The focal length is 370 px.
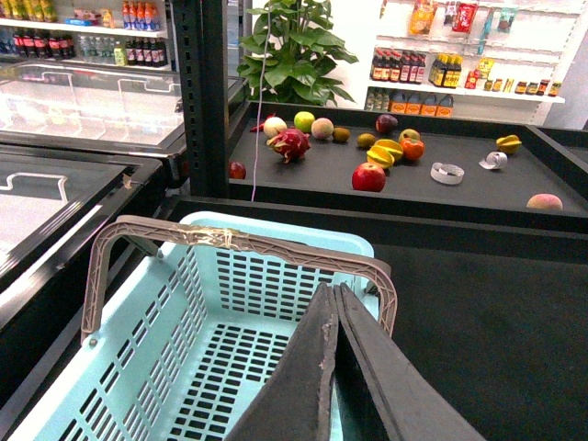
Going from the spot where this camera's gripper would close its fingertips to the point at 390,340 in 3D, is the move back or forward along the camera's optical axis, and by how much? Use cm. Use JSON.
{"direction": "back", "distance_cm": 2.5}

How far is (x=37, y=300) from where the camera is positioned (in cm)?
46.2

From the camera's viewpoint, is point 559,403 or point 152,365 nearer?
point 152,365

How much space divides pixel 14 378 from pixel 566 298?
0.963 metres

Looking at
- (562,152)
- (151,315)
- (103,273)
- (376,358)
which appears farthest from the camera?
(562,152)

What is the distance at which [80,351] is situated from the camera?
13.95 inches

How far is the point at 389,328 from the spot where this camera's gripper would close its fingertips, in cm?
22.6

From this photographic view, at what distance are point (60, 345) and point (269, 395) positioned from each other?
1.821 feet

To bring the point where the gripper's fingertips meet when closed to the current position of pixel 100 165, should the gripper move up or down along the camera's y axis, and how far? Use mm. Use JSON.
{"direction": "up", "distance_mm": 150}

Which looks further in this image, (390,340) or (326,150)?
(326,150)

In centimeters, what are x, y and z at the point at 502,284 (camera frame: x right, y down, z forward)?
(44.6, 12.6, 77.9)

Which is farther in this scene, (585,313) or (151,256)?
(585,313)

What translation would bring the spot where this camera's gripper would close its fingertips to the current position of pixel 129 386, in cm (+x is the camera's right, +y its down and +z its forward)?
(-19.4, 16.0, 30.7)

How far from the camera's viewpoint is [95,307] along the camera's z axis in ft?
1.147

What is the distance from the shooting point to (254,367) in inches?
22.23

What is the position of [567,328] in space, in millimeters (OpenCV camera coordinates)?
(521, 196, 692)

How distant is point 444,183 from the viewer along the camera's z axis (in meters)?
1.178

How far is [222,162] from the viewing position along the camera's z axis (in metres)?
0.862

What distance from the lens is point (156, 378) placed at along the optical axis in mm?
468

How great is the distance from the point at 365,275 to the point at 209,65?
1.959 ft

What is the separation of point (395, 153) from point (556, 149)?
2.026ft

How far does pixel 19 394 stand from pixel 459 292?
74.3cm

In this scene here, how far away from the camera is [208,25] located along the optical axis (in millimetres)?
689

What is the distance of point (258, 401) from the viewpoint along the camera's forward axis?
62mm

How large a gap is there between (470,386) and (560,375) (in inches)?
6.66

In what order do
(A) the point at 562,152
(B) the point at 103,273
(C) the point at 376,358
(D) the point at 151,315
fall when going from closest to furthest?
(C) the point at 376,358 → (B) the point at 103,273 → (D) the point at 151,315 → (A) the point at 562,152

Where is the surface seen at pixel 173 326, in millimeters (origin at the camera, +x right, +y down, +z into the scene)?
(-166, 139, 503)
